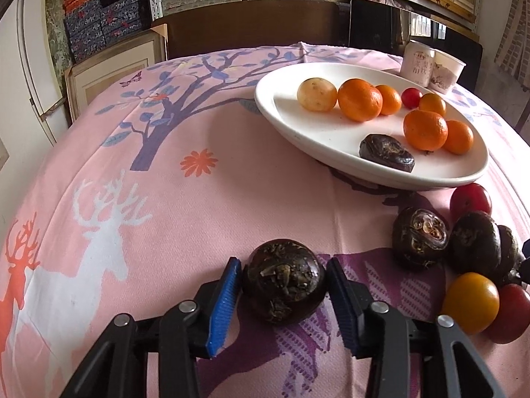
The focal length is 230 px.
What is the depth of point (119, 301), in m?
0.106
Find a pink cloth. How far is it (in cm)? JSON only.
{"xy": [172, 177], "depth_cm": 17.0}
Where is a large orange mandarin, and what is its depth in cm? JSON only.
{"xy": [359, 98], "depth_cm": 18.8}
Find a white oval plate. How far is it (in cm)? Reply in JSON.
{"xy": [328, 137], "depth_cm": 19.4}
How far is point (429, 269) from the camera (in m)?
0.124
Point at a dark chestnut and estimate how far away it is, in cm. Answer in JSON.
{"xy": [285, 285], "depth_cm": 9.6}
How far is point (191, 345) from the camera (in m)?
0.061
